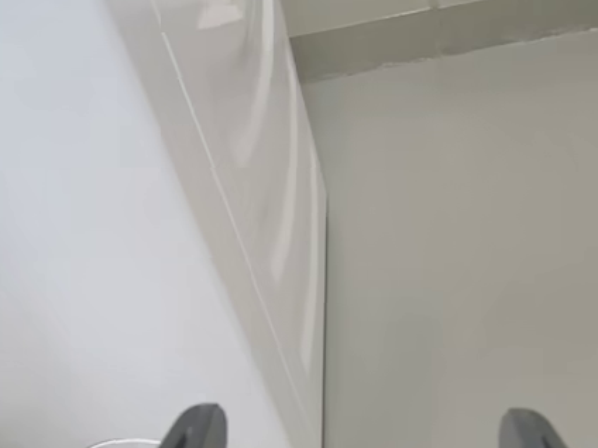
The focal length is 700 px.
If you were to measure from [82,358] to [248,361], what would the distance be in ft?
0.284

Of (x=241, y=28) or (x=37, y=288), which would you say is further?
(x=241, y=28)

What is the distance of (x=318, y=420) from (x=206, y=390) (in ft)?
0.444

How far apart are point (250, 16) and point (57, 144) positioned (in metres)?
0.229

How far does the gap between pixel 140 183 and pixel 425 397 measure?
0.311 metres

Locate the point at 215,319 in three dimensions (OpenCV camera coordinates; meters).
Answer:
(-0.041, 0.047, 0.344)

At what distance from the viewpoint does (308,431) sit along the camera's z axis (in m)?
0.444

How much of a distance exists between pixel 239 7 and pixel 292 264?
0.546ft

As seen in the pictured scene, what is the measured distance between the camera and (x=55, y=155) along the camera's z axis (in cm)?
29.0

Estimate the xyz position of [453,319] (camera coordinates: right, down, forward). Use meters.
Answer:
(0.129, 0.079, 0.572)

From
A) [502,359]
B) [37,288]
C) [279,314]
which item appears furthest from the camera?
[502,359]

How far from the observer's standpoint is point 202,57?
0.352 m

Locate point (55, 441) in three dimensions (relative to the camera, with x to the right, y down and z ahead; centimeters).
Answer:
(-14.7, 13.1, 41.5)

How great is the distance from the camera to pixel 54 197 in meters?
0.303

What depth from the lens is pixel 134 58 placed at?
0.269 metres

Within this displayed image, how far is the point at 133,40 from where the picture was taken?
0.268 metres

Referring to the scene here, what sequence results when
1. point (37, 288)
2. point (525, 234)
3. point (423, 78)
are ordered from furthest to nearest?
point (423, 78) → point (525, 234) → point (37, 288)

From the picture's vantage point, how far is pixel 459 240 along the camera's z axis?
64.4 centimetres

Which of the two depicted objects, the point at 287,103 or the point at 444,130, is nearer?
the point at 287,103

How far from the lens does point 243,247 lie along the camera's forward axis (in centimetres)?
36.9

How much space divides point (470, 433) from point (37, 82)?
36.4cm

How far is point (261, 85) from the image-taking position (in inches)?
18.99

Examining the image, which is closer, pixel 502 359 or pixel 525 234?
pixel 502 359
